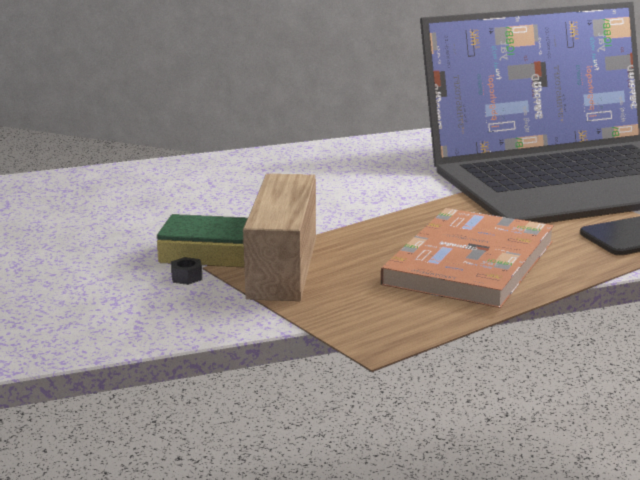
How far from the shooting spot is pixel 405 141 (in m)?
1.686

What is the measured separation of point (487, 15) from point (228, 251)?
1.771ft

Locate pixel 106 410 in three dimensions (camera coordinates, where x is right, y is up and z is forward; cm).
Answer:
(-46.3, -37.0, 251.3)

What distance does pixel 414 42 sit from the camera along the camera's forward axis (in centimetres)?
367.5

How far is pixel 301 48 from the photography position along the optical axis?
3844 millimetres

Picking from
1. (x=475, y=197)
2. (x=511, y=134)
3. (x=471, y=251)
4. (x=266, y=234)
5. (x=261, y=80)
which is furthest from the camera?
(x=261, y=80)

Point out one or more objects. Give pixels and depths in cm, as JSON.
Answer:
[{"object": "laptop", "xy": [537, 109], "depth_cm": 158.3}, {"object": "block", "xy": [280, 237], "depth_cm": 115.9}]

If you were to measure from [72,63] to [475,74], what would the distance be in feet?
9.646

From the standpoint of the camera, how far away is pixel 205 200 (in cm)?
146.6

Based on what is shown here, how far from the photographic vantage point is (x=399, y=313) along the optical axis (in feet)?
3.798

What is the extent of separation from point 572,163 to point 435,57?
23.1cm

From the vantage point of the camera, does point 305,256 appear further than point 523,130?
No

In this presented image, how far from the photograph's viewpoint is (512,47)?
5.142 ft

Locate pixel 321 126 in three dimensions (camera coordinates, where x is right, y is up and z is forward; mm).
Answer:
(5, 384, 3917)

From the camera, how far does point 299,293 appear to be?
1180 millimetres

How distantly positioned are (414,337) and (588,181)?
478 mm

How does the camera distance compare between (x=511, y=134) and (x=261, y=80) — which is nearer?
(x=511, y=134)

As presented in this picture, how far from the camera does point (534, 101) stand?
1.581 metres
